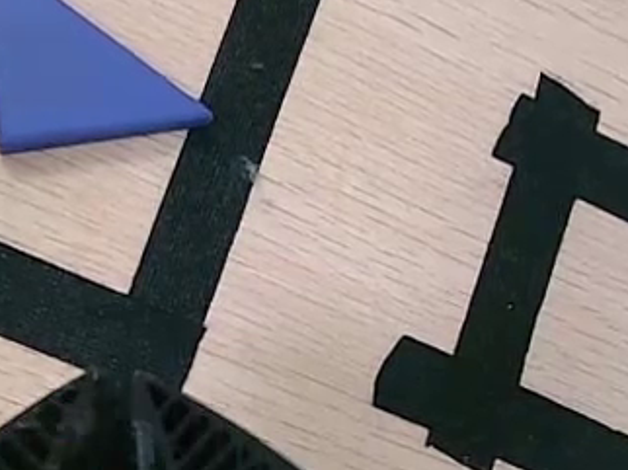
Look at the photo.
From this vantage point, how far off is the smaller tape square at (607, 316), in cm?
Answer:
About 23.4 cm
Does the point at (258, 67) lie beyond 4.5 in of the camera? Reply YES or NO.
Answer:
YES
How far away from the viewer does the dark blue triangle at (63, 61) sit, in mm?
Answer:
About 186 mm
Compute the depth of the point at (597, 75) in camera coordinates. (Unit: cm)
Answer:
About 24.3 cm
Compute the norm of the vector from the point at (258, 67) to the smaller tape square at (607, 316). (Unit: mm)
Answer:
About 107 mm
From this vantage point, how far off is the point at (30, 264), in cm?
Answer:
About 18.5 cm
